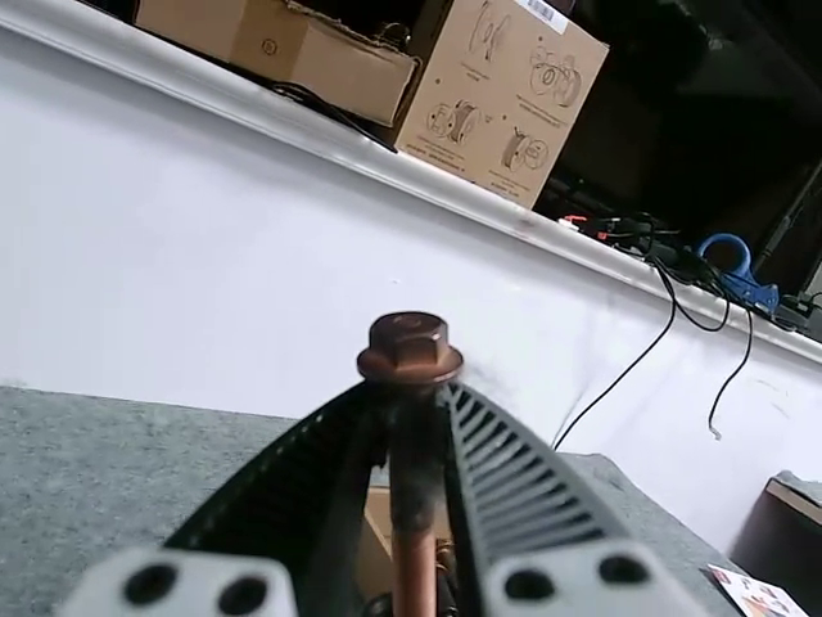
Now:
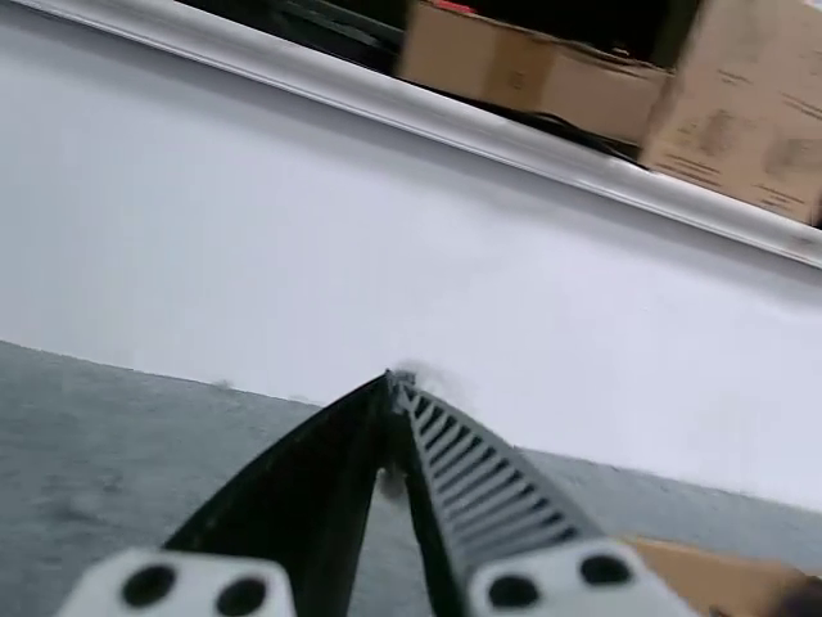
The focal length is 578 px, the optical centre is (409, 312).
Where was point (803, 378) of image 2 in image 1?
[528, 341]
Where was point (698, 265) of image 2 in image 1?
[443, 242]
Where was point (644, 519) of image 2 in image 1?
hidden
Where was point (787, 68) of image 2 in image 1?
[517, 69]
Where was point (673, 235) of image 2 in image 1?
[422, 214]
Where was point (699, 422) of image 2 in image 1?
hidden
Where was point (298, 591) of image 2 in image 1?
on the gripper
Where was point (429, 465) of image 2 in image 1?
on the gripper
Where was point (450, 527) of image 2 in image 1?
on the gripper
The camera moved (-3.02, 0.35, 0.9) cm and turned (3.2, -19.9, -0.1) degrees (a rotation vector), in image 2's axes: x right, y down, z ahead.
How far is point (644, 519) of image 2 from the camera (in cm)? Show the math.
Match in image 1: hidden, so can't triangulate
Depth ≈ 47.2 cm
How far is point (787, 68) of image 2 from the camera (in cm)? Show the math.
Match in image 1: (517, 69)
Lens distortion: small
With the camera's turn undone = (517, 69) rotated by (-3.2, 19.9, 0.1) degrees = (744, 76)
Parallax in x = 744 - 787 = -43 px
Pixels from centre = 744 - 409 = 335 px
Depth = (focal length * move right - pixels from centre * move ahead) / parallax = (578 * (-3.02) - 335 * 0.9) / (-43) = (-1745.56 - 301.5) / (-43) = -2047.06 / (-43) = 47.6 cm
